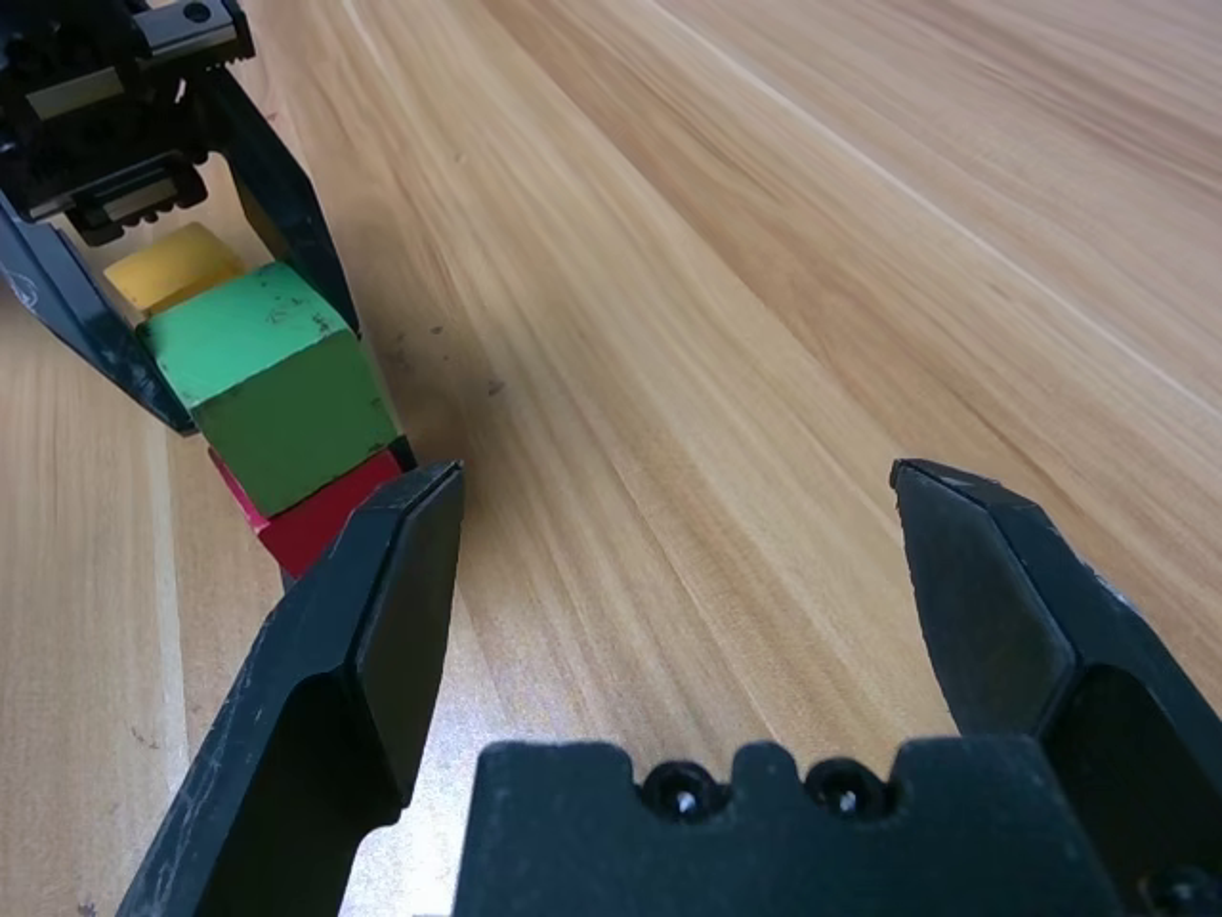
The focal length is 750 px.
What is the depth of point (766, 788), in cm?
6.0
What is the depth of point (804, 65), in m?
0.40
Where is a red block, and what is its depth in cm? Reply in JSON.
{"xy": [298, 533], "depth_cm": 20.0}
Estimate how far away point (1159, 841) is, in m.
0.07
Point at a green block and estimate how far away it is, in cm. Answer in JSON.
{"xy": [264, 363], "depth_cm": 16.9}
